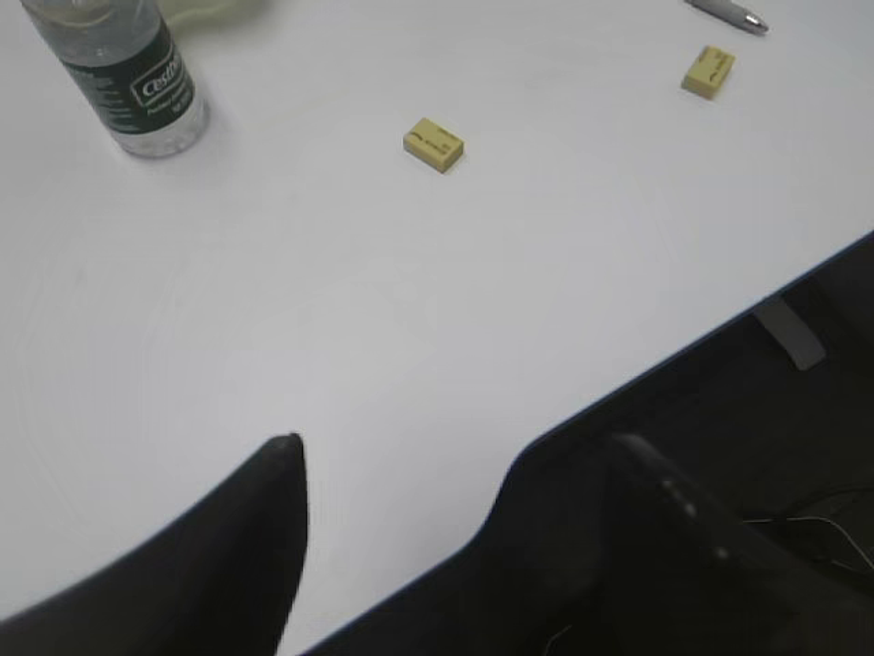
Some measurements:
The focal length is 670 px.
Q: What's the approach distance from the fingertips to the small yellow eraser block at (429, 142)?
A) 310 mm
B) 160 mm
C) 600 mm
D) 1163 mm
A: A
Q: Compute the up-down displacement of the pen from the gripper's pointing axis in the gripper frame.
A) down 90 mm
B) up 90 mm
A: B
Q: Is the gripper more to the left than the pen is?
A) Yes
B) No
A: A
Q: How far do I shift left or right to line up with the small yellow eraser block at (429, 142) in millimetres?
A: left 9 mm
Q: How distant is the bottle at (114, 44) from the gripper fingertips?
A) 182 mm
B) 321 mm
A: B
Q: What's the approach distance from the fingertips to the pen?
A) 190 mm
B) 390 mm
C) 802 mm
D) 93 mm
A: B
